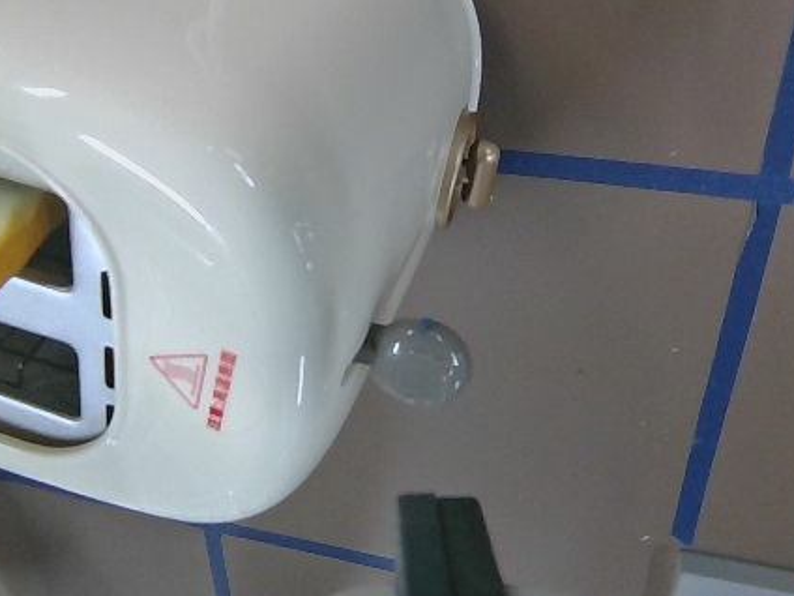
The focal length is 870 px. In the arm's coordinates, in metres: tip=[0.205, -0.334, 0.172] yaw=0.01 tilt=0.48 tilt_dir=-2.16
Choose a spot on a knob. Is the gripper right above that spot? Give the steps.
Knob: pixel (422, 357)
Where the gripper would land: (548, 155)
Offset right in the picture ≈ -0.013 m
Offset up in the picture ≈ 0.008 m (as if seen from straight overhead; perspective puts the point's pixel below the landing spot)
Picture right, in the arm's axes = (cos(yaw), sin(yaw)) = (cos(0.01), sin(0.01)) = (1.000, 0.010)
Picture up, in the arm's axes = (-sin(yaw), cos(yaw)) = (-0.010, 1.000)
Move = offset right · picture right + offset up · picture up = -0.013 · (1.000, 0.010) + 0.008 · (-0.010, 1.000) = (-0.013, 0.008) m
Goal = tip + move = (0.205, -0.334) + (-0.013, 0.008) = (0.192, -0.326) m
Length of the move = √((-0.013)² + 0.008²) = 0.015 m
Lined up (within 0.02 m)? 0.015 < 0.02, so yes
